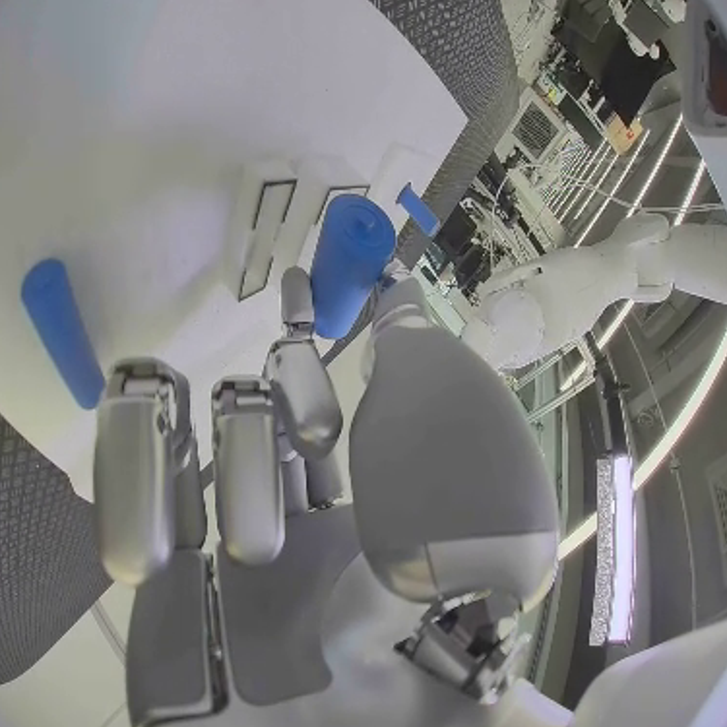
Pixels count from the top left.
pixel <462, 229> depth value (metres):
1.67
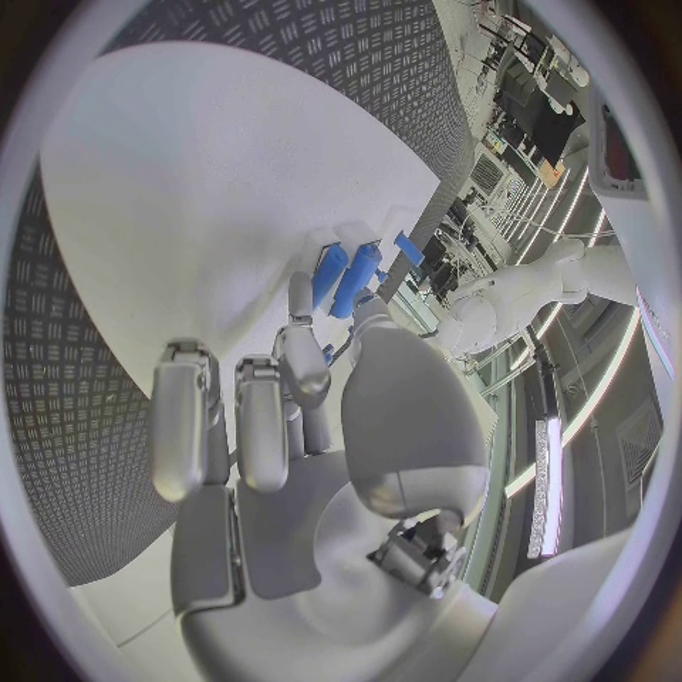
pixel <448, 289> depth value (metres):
1.63
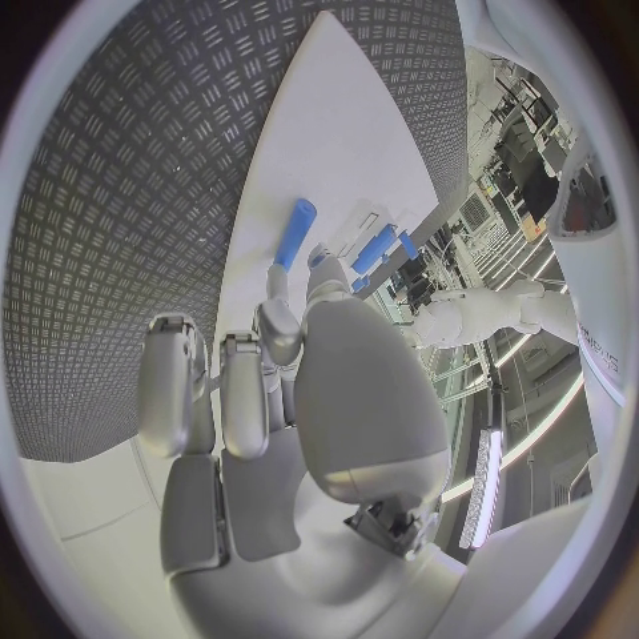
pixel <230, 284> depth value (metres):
0.14
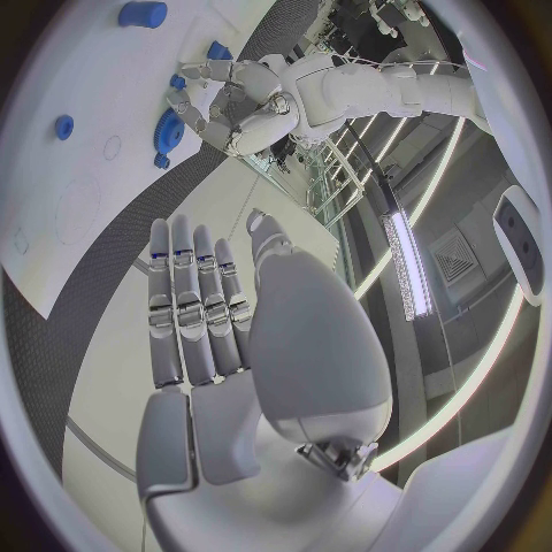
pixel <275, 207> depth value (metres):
1.16
